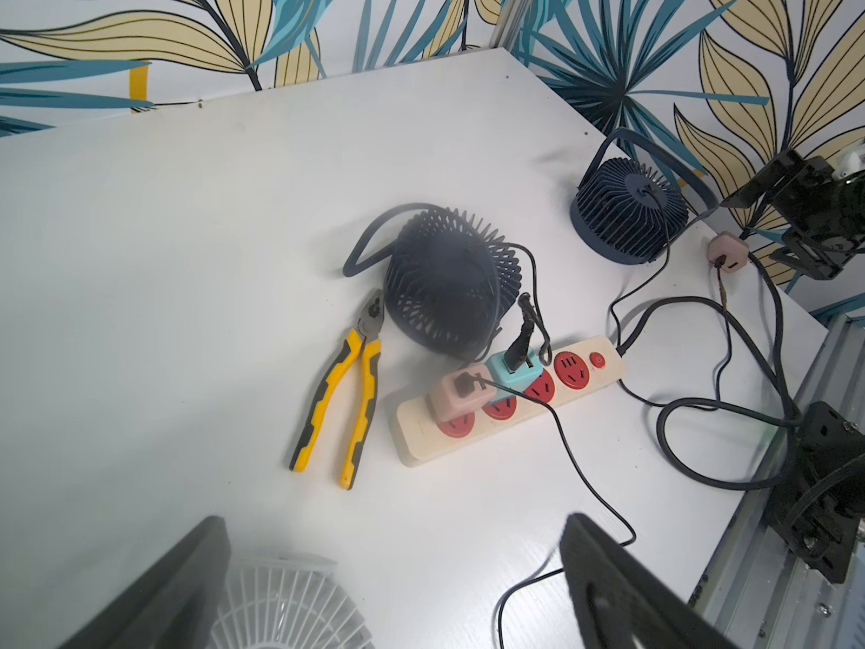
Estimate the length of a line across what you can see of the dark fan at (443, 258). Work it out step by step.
Physical size ≈ 12.5 cm
Edge pixels: (402, 329), (467, 219)
Apparent size = √((467 - 402)² + (329 - 219)²) = 128 px
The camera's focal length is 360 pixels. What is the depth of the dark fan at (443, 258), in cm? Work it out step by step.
Depth = focal length × physical size / apparent size = 360 × 12.5 / 128 = 35.2 cm
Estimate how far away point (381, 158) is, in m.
0.49
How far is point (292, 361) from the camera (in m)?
0.33
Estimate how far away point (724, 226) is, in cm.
61.5
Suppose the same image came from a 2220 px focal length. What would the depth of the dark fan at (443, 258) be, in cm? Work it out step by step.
Depth = focal length × physical size / apparent size = 2220 × 12.5 / 128 = 216.8 cm
